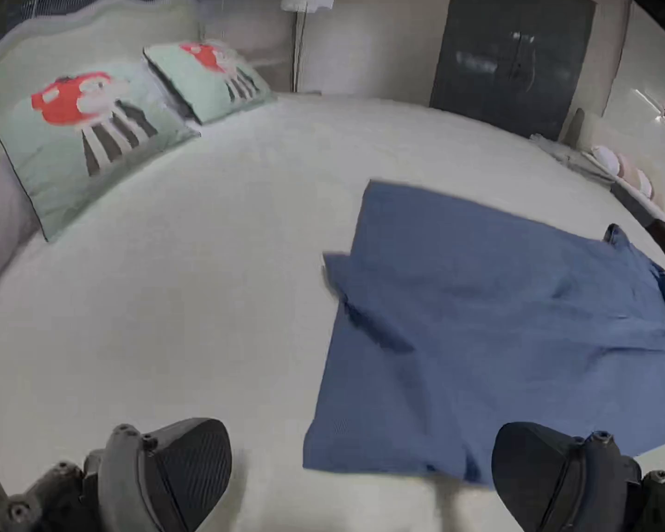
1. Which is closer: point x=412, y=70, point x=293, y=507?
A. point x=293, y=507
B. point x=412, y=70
A.
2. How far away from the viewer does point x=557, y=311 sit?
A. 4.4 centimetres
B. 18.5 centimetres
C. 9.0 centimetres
B.
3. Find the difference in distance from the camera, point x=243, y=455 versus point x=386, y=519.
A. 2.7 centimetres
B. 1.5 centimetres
A.
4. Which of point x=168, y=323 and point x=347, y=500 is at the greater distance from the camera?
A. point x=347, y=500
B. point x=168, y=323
B.
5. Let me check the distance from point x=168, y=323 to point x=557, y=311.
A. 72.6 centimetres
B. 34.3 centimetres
B.
